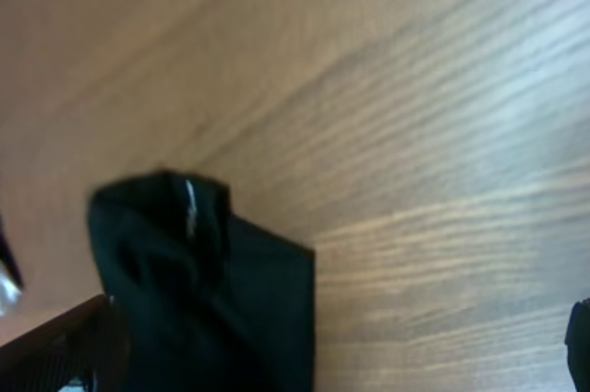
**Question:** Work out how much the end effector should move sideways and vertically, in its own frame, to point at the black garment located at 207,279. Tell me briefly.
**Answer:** Move 123 mm left and 209 mm down.

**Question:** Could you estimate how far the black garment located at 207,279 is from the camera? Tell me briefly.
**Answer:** The black garment located at 207,279 sits about 420 mm away.

